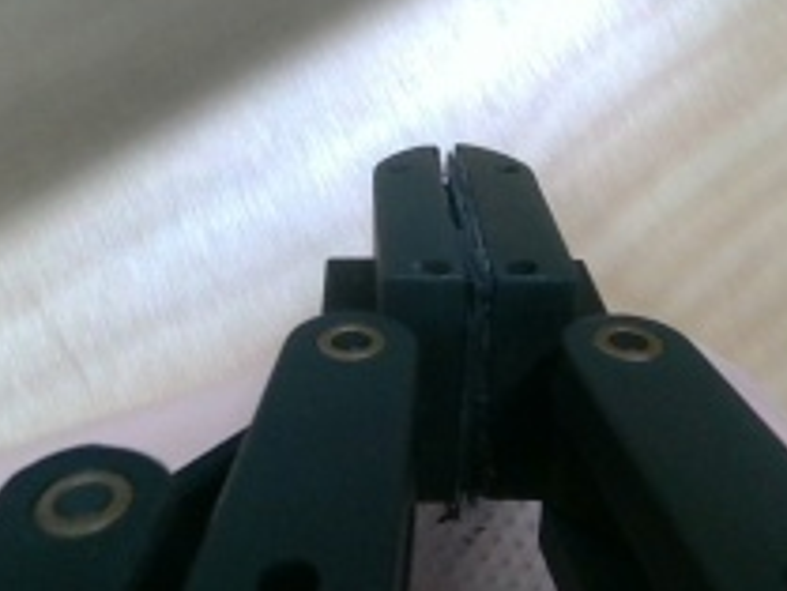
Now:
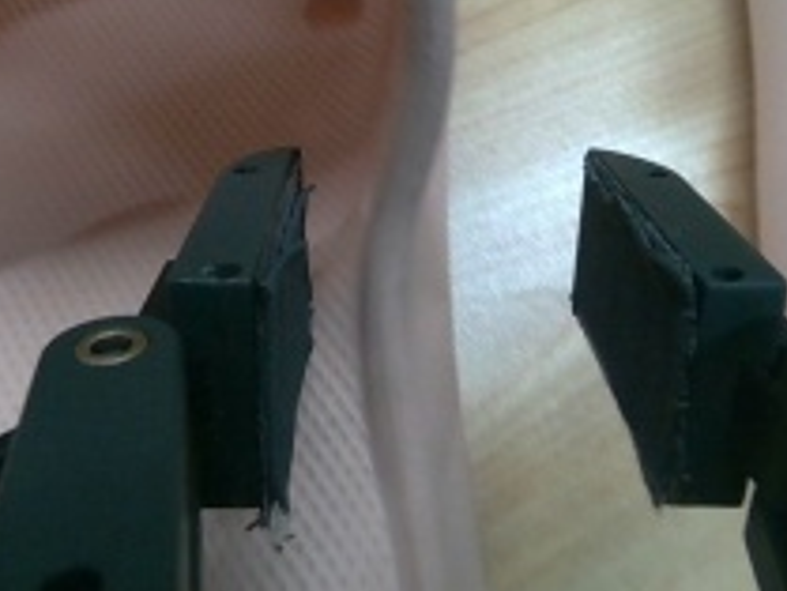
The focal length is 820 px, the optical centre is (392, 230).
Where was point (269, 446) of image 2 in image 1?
on the gripper
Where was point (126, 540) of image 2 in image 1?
on the gripper
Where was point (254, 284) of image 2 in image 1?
on the gripper
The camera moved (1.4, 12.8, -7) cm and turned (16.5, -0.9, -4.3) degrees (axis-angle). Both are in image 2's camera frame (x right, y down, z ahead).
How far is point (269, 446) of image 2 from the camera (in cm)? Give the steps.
Same point in image 1: it moves with the camera, so can't triangulate
Estimated depth ≈ 8.1 cm
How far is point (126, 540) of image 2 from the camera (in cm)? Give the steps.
Same point in image 1: it moves with the camera, so can't triangulate
Estimated depth ≈ 5.3 cm
